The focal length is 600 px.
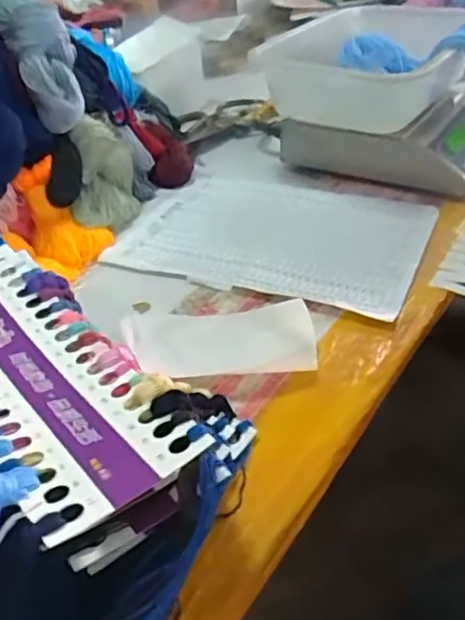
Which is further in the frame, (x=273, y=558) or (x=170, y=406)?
(x=273, y=558)

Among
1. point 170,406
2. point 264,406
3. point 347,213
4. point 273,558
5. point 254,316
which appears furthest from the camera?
point 347,213

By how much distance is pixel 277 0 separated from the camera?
1.198m

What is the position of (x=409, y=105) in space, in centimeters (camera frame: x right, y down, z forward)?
(19.8, -22.8, 66.9)

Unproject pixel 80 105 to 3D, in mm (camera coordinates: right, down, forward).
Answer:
(-149, -200, 591)

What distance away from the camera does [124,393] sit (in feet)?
1.051

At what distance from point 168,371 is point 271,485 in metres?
0.112

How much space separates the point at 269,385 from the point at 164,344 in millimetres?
91

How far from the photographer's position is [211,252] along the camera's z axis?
0.591 meters

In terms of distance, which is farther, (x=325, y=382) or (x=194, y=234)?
(x=194, y=234)

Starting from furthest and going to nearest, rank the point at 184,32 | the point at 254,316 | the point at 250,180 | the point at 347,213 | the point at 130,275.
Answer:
the point at 184,32 > the point at 250,180 > the point at 347,213 > the point at 130,275 > the point at 254,316

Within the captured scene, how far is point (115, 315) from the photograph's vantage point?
0.526 metres

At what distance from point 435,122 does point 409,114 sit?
3.8cm

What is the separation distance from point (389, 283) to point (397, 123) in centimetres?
23.8

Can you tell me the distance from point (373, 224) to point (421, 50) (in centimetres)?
34.0

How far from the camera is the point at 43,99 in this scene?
562 mm

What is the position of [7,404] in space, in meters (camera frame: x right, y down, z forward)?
(-0.117, 0.049, 0.315)

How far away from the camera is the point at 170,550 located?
0.936ft

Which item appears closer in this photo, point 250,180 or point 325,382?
point 325,382

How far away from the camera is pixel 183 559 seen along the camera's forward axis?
28.8cm

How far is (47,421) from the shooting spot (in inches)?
11.92

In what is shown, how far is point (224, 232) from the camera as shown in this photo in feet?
2.046

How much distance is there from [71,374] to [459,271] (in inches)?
14.55
